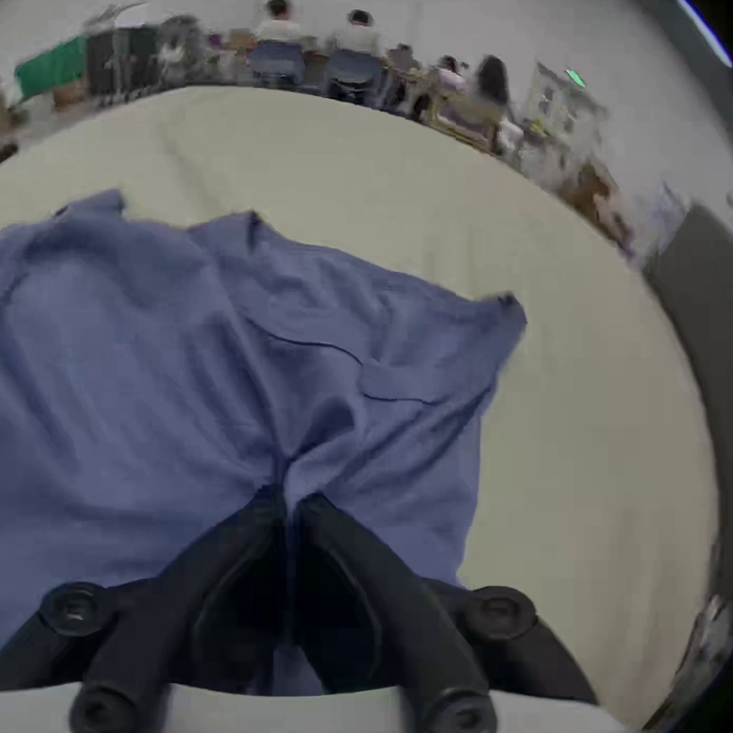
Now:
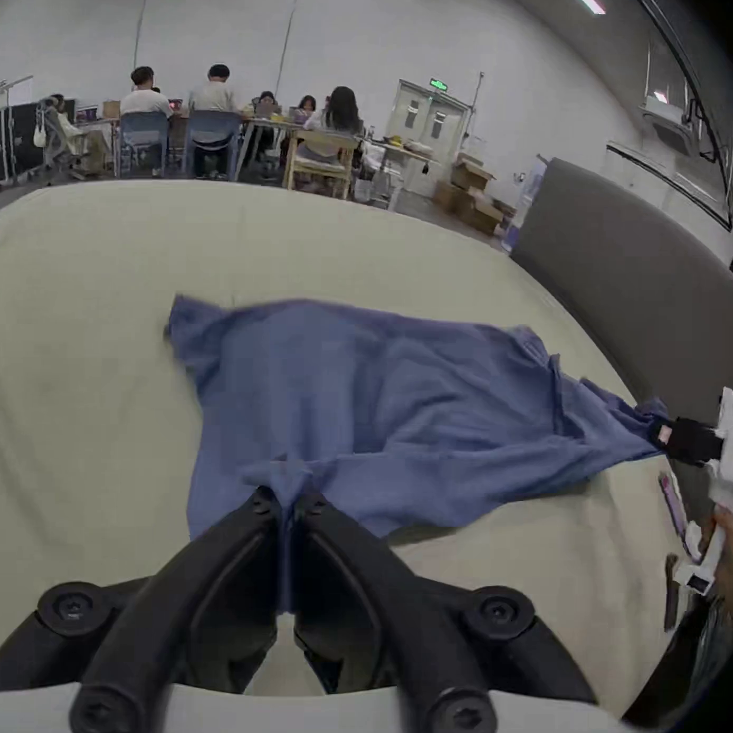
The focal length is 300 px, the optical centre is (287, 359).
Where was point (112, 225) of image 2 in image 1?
[327, 122]
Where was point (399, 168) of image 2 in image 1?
[537, 152]
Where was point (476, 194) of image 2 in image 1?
[599, 202]
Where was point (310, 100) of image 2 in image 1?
[449, 61]
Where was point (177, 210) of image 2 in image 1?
[389, 130]
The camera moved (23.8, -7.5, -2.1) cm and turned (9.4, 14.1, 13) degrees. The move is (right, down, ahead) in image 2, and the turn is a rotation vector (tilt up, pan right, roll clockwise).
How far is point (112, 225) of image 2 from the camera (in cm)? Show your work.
Match in image 1: (327, 122)
Lens distortion: too large to triangulate
Depth ~ 53.0 cm
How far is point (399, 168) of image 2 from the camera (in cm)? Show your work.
Match in image 1: (537, 152)
Lens distortion: too large to triangulate
Depth ~ 247.9 cm
